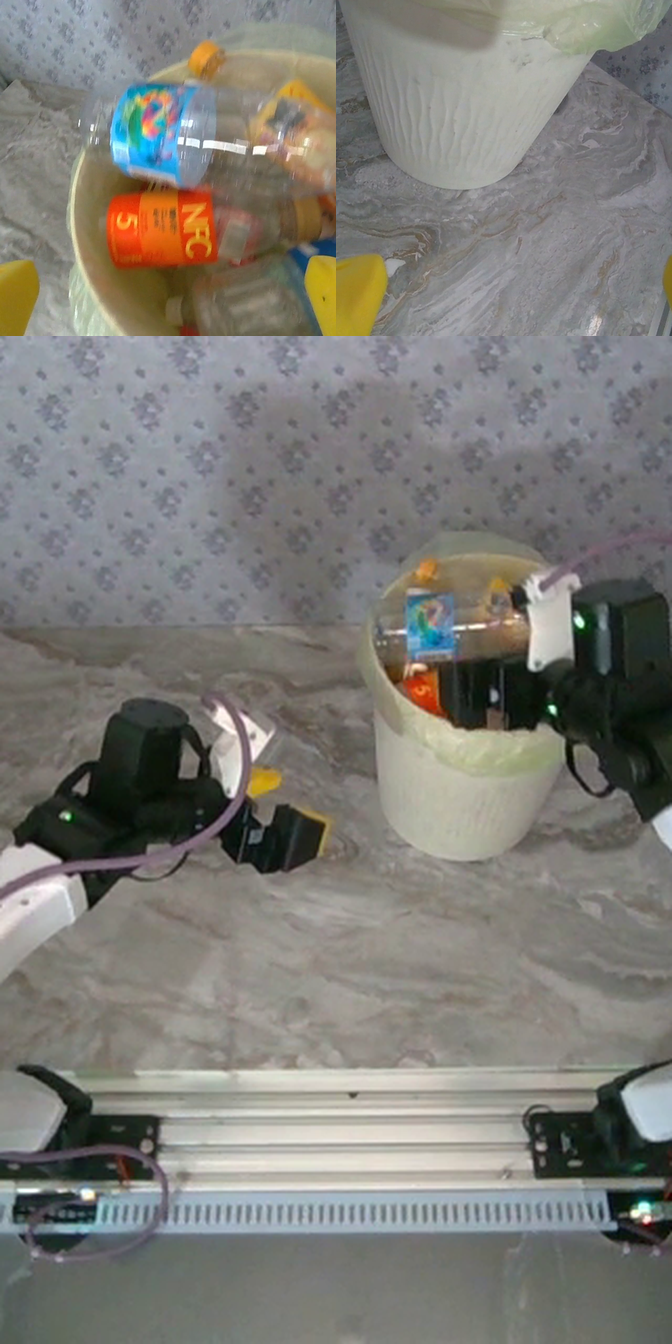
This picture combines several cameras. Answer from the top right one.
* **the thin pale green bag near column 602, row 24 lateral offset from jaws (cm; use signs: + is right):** 5
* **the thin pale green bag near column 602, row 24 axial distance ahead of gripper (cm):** 12
